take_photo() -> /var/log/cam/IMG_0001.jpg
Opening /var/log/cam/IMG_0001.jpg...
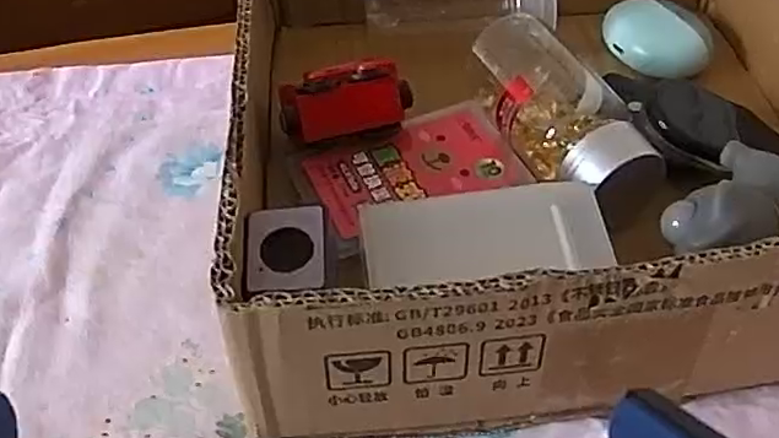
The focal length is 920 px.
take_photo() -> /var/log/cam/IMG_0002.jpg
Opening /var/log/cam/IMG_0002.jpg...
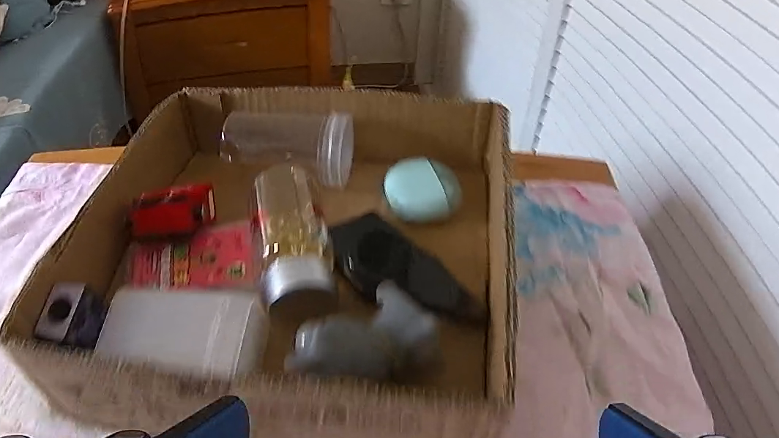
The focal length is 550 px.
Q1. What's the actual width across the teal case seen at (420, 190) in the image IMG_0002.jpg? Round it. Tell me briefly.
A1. Around 5 cm across.

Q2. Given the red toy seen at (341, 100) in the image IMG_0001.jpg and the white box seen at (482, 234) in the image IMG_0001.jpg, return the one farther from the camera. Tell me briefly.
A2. The red toy.

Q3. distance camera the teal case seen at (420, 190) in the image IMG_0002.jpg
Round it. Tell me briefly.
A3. The depth is 36 cm.

